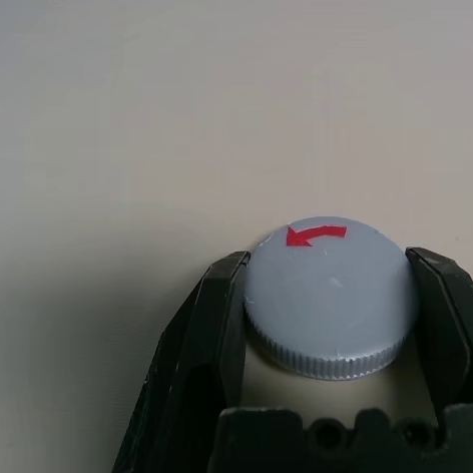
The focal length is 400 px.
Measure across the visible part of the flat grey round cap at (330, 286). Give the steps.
Actual size ≈ 5.0 cm
Edges: (330, 216), (330, 380)
Size in the image = 380 - 216 = 164 px
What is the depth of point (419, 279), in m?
0.113
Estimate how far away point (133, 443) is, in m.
0.065
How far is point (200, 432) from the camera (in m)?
0.077
